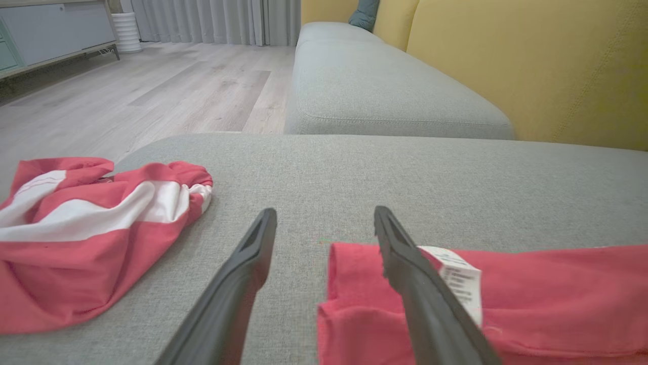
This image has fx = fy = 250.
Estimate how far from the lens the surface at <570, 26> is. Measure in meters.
The surface at <570, 26> sits about 0.500 m away.

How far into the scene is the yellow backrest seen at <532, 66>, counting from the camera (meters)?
It's 0.594 m away.

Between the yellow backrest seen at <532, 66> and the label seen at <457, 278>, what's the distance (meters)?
About 0.736 m apart.

